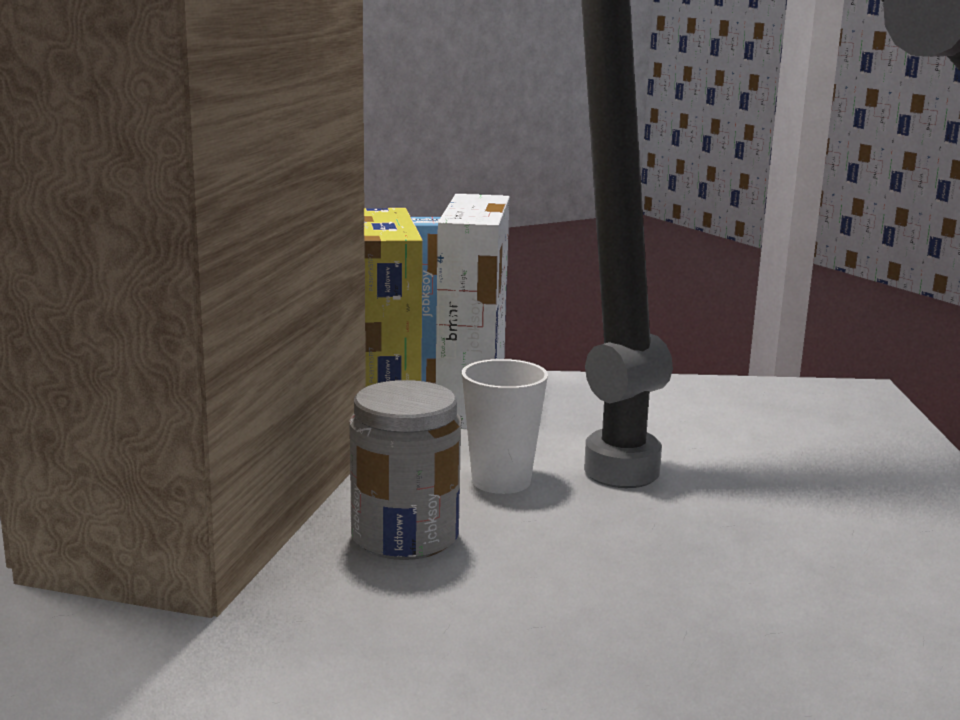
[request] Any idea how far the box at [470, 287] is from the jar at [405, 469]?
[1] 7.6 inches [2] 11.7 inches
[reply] 2
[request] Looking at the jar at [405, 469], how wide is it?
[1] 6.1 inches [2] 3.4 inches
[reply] 2
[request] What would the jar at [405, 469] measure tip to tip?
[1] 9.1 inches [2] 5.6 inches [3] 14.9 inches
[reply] 2
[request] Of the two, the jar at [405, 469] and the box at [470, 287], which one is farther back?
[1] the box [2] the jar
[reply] 1
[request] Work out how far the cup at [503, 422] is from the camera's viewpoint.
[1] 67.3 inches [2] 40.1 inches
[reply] 2
